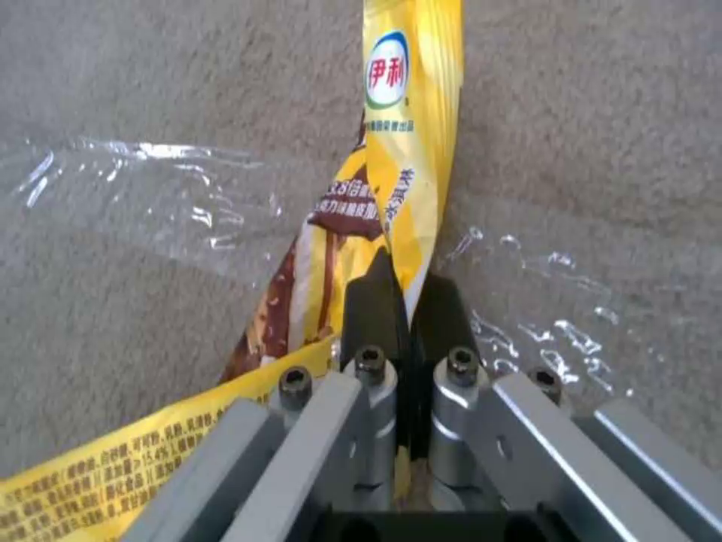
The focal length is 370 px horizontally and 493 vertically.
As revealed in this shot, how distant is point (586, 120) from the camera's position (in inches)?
5.11

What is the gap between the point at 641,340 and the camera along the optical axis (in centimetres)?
10.9

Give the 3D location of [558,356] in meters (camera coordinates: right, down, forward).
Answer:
(0.062, 0.020, 0.116)

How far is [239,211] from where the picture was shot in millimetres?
151

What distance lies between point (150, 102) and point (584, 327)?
0.195 m

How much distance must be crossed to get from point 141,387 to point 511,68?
170mm

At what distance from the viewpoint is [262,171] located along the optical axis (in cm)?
15.2

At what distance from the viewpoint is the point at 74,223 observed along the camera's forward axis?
165 millimetres

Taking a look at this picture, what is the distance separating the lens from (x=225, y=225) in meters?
0.151

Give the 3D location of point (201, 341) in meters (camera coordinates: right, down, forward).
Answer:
(-0.063, 0.020, 0.143)

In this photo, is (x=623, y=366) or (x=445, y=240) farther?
(x=445, y=240)

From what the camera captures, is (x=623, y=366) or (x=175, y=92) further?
(x=175, y=92)

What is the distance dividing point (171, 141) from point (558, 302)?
165 millimetres

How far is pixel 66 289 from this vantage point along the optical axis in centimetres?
15.7

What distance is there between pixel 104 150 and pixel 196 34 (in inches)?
2.40

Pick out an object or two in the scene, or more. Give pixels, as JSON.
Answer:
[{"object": "yellow wrapper", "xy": [410, 142]}]

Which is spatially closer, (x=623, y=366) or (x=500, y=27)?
(x=623, y=366)

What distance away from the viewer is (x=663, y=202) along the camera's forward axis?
0.383 feet
